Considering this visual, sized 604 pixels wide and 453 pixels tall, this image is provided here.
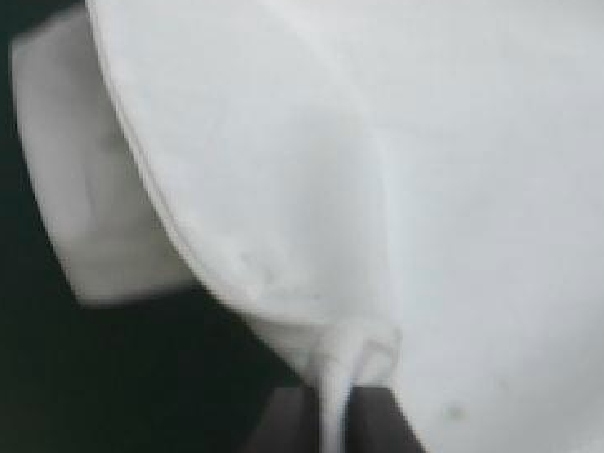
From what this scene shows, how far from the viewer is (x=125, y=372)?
286 millimetres

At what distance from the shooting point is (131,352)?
28.7 cm

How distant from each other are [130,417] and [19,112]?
113 millimetres

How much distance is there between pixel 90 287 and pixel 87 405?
0.137 ft

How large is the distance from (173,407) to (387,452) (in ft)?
0.660

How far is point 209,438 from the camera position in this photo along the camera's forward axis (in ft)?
0.929

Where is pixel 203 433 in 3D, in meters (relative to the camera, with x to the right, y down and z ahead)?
(-0.034, 0.071, 0.283)

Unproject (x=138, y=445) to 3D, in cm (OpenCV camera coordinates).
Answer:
(-5.6, 7.5, 28.5)

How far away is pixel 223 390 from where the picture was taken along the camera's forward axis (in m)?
0.284

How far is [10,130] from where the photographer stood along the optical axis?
29.4 cm

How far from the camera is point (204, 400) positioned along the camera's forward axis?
0.933 ft

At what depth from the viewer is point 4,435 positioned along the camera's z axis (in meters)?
0.284

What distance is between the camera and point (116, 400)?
28.6 centimetres

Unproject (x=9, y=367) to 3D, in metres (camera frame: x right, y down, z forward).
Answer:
(-0.100, 0.048, 0.286)

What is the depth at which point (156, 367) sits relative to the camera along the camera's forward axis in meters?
0.286
